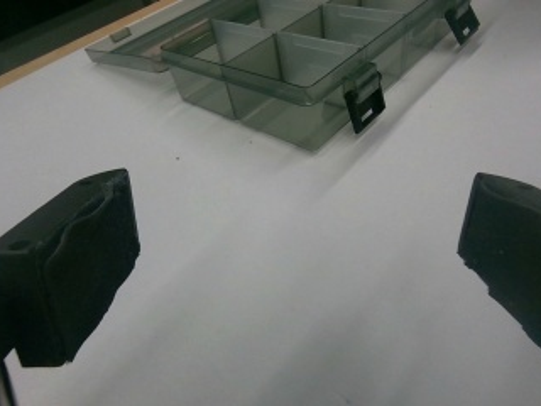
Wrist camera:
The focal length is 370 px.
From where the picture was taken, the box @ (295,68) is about 236 millimeters away.
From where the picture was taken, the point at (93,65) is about 354 millimeters away.
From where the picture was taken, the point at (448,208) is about 168 millimeters away.
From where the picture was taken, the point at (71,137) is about 265 millimeters away.
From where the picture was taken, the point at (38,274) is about 65 millimeters away.
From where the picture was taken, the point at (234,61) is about 217 millimeters away.
